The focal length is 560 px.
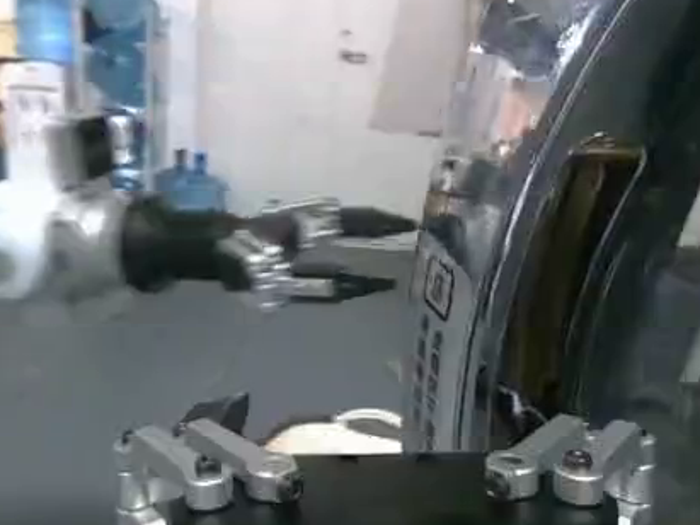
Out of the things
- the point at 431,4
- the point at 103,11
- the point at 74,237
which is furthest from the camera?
the point at 103,11

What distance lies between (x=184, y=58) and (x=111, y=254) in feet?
9.491

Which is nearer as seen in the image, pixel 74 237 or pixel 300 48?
pixel 74 237

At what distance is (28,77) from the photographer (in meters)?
2.733

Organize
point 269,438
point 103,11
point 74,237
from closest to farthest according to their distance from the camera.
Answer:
point 74,237 < point 269,438 < point 103,11

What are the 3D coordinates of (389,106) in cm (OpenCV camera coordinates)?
(9.8, -39.1, 140.1)

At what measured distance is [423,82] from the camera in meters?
1.392

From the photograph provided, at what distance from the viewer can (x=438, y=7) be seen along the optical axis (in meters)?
1.315

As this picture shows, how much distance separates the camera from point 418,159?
324.9cm

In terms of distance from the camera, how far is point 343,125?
3205 millimetres

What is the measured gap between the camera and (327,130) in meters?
3.208

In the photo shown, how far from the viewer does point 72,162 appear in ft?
1.255

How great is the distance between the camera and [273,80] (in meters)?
3.131

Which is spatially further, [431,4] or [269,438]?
[431,4]

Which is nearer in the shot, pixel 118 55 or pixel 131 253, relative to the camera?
pixel 131 253

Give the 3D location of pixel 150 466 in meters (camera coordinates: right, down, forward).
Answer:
(-0.050, 0.051, 0.137)

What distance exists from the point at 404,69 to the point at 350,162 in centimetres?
189.6

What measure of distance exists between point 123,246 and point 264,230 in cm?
10.3

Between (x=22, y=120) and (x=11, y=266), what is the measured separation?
2.900 m

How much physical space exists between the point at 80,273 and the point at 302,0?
9.915 feet

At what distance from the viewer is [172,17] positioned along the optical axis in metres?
2.918

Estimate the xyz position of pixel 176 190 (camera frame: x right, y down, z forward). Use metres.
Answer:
(-0.826, -0.343, 2.639)

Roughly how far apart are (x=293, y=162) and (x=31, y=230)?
2903 mm
